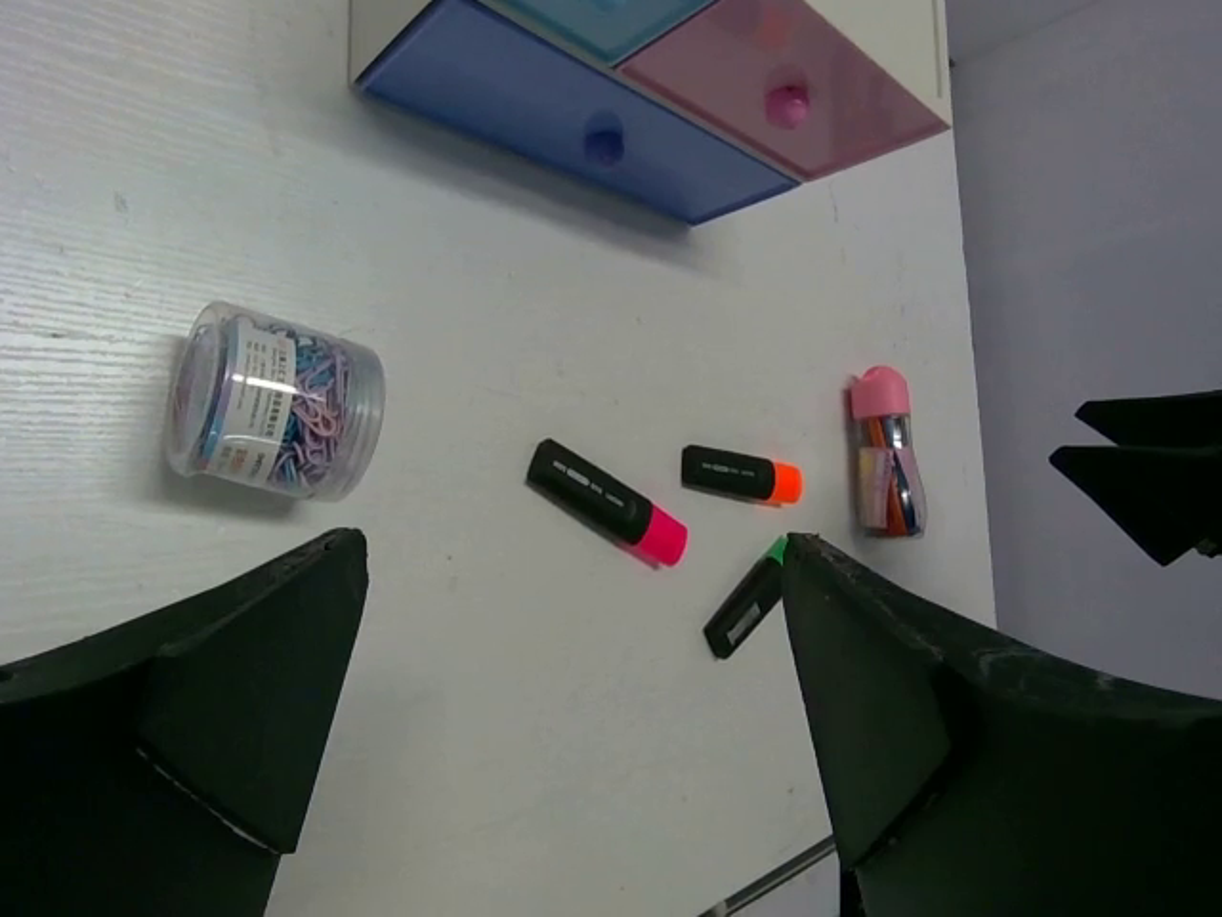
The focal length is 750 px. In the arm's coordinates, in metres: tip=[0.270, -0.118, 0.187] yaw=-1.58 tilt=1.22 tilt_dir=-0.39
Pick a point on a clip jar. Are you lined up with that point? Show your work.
Clip jar: at (273, 404)
Spot straight below the gripper: (246, 568)
Offset right in the image ≈ -0.015 m (as if seen from straight overhead; perspective puts the point's pixel right of the landing spot)
Offset up in the image ≈ 0.049 m
Image right, in the arm's axes = (cos(yaw), sin(yaw)) = (cos(-1.58), sin(-1.58)) = (-0.009, -1.000)
Image up, in the arm's axes = (-sin(yaw), cos(yaw)) = (1.000, -0.009)
Move = offset right * image right + offset up * image up = -0.015 * (-0.009, -1.000) + 0.049 * (1.000, -0.009) = (0.049, 0.015) m
Target = tip + move = (0.270, -0.118) + (0.049, 0.015) = (0.319, -0.103) m
Length of the move = sqrt(0.049^2 + 0.015^2) = 0.051 m
Lined up (within 0.02 m)? 0.051 >= 0.02, so no
